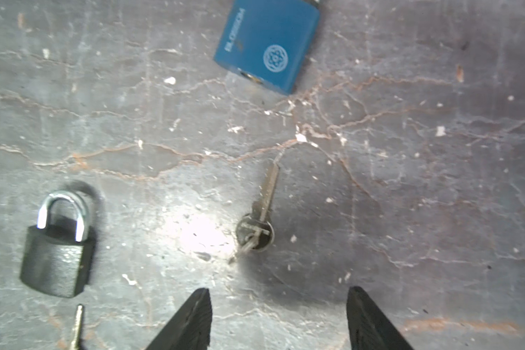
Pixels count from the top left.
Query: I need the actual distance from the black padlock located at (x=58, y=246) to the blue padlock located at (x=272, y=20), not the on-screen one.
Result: 148 millimetres
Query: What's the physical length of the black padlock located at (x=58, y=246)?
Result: 51 millimetres
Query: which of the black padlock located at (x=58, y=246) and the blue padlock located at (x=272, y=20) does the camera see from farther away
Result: the black padlock
